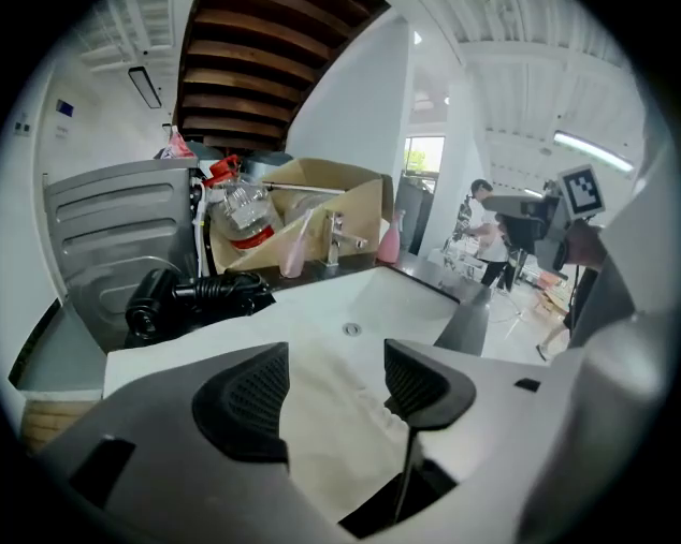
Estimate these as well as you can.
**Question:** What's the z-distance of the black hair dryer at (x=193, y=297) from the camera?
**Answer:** 21.7 centimetres.

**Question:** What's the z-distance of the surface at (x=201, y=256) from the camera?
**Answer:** 39.0 centimetres.

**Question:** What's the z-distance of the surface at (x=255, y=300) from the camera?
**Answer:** 29.6 centimetres.

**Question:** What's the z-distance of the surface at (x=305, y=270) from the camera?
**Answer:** 45.0 centimetres.

